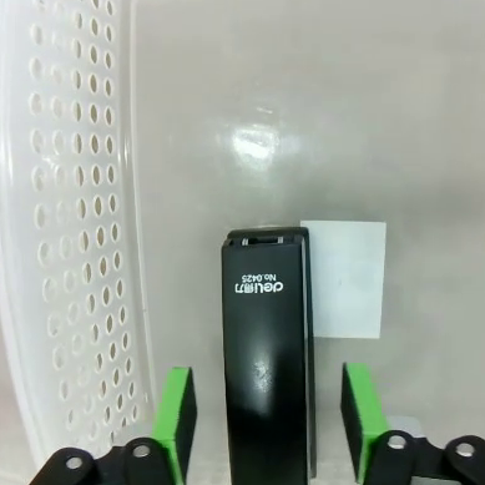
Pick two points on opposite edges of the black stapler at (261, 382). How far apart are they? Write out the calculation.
True size: about 3.0 cm
Opposite edges: (224, 384), (313, 380)
Size in the image = sqrt((313 - 224)^2 + (384 - 380)^2) = 89 px
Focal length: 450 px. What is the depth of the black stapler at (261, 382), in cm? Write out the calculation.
Depth = focal length * true size / size in the image = 450 * 3.0 / 89 = 15.2 cm
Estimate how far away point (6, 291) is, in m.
0.123
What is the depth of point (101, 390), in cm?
17.0
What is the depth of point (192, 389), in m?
0.145
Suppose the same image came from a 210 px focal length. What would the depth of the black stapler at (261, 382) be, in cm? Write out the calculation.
Depth = focal length * true size / size in the image = 210 * 3.0 / 89 = 7.1 cm
